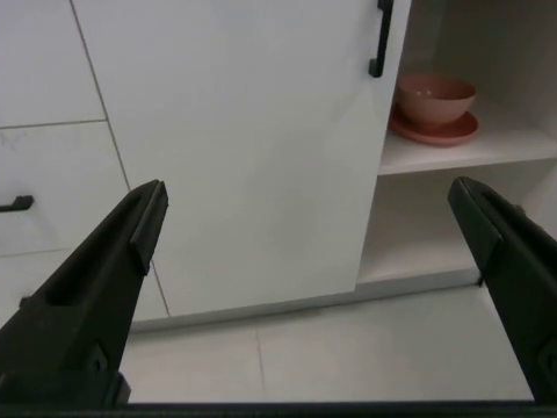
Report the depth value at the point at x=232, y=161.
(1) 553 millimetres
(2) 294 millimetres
1
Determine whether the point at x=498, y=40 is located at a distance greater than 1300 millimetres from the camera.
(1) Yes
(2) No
2
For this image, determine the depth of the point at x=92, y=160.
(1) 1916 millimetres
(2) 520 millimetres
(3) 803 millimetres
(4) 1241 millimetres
2
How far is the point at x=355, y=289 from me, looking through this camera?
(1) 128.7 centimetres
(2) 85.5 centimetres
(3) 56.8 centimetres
2
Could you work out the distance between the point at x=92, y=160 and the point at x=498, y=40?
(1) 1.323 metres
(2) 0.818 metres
2
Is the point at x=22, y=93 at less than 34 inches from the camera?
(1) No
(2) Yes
2
